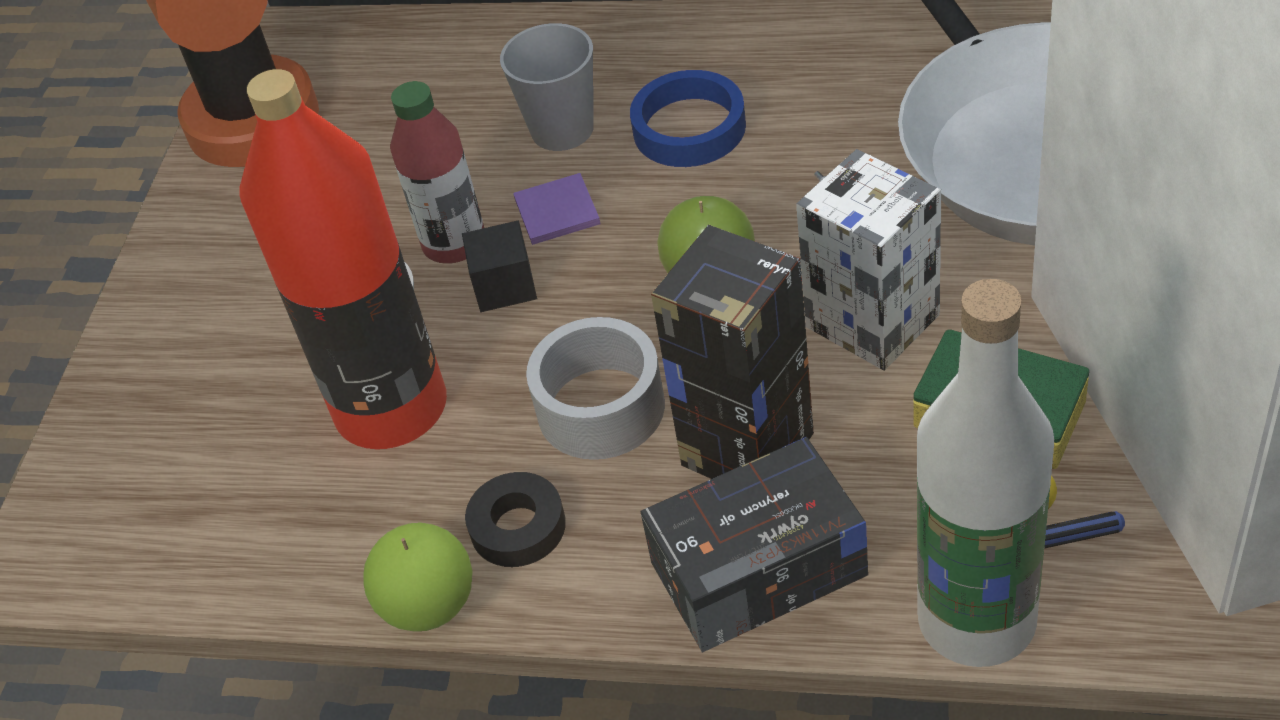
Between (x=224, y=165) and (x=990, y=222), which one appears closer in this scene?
(x=990, y=222)

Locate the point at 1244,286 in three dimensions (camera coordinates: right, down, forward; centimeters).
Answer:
(32.4, -3.9, 90.3)

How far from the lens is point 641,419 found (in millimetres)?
1201

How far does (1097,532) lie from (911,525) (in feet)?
0.40

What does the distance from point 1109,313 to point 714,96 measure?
0.46m

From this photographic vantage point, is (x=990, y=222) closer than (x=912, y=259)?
No

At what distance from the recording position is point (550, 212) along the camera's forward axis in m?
1.38

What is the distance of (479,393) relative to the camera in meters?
1.27

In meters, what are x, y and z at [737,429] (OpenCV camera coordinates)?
(0.065, 0.046, 1.121)

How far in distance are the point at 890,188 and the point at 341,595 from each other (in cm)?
47.3

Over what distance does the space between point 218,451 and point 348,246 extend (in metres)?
0.25

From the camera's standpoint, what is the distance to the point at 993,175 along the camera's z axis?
1.35 meters

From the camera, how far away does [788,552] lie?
1.07m

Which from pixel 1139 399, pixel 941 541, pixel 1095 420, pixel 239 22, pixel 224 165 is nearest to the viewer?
pixel 941 541

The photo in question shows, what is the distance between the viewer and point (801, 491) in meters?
1.10

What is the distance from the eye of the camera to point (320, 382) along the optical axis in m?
1.21

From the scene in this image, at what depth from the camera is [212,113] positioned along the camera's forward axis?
1.47 m
